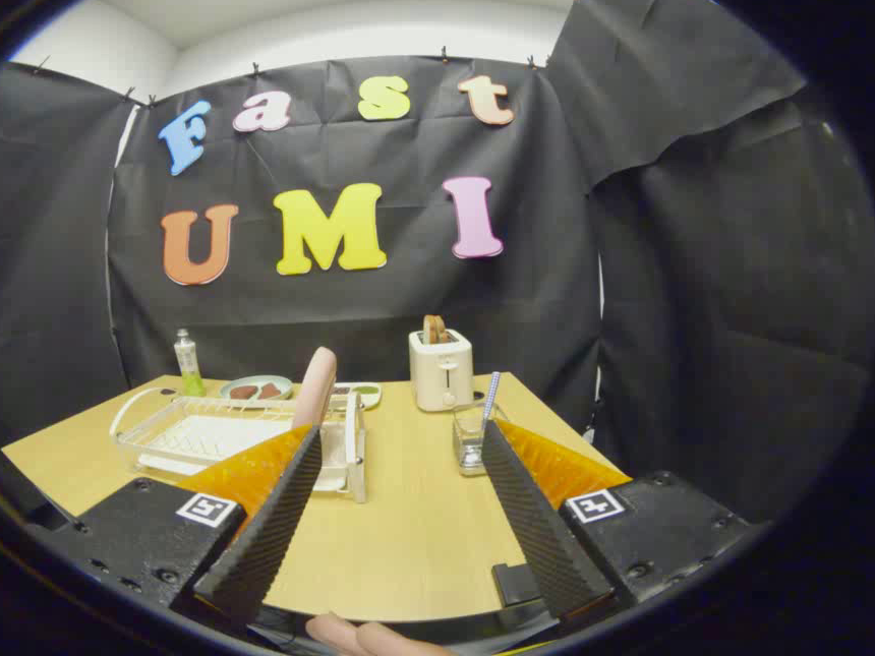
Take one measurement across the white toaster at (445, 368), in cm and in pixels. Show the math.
Real size ~ 13.0 cm
Opposite edges: (411, 371), (471, 367)
Apparent size = sqrt((471 - 411)**2 + (371 - 367)**2) = 60 px
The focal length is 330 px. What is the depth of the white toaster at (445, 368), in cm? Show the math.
Distance from the camera = focal length * real size / apparent size = 330 * 13.0 / 60 = 71.5 cm
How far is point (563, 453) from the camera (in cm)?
10.0
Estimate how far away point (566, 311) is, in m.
1.019
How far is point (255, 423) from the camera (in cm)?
58.3
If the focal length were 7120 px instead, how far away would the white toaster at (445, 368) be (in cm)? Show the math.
Distance from the camera = focal length * real size / apparent size = 7120 * 13.0 / 60 = 1542.7 cm
